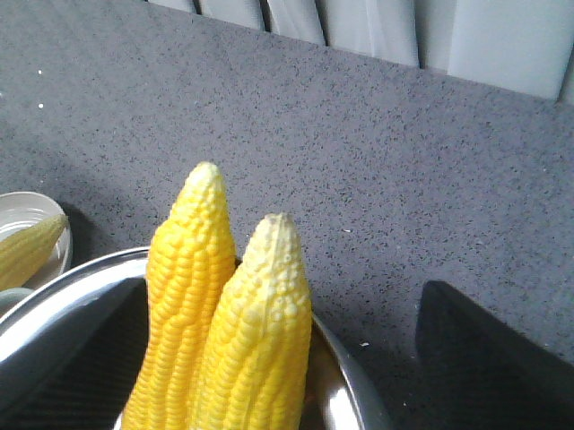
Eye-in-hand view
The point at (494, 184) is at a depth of 37.1 cm.
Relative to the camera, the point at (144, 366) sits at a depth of 21.4 cm.
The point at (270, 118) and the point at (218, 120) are 6.4 cm apart.
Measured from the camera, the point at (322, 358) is 20.0 cm away.
